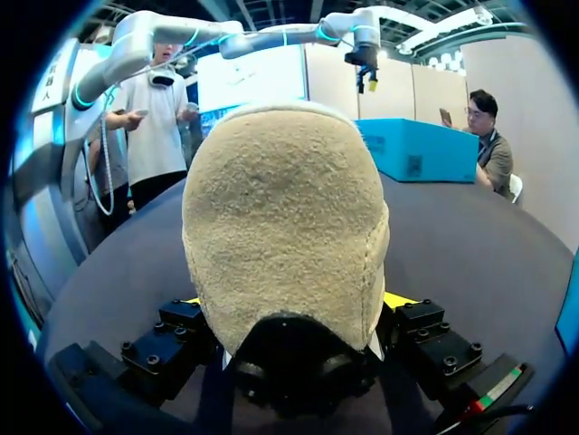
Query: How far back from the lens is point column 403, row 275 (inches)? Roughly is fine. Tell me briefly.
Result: In camera coordinates, point column 403, row 275 has a depth of 6 inches.
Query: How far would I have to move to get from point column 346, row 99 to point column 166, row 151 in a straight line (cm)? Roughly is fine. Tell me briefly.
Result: Between point column 346, row 99 and point column 166, row 151, the distance is 187 centimeters.
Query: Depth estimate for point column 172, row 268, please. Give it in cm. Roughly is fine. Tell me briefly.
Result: The z-distance from the camera to point column 172, row 268 is 17 centimeters.
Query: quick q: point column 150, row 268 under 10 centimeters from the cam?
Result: No
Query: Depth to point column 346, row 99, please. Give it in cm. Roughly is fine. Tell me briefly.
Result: The camera sees point column 346, row 99 at a depth of 178 centimeters.
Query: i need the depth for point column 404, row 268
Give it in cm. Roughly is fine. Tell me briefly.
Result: The range from the camera to point column 404, row 268 is 15 centimeters.
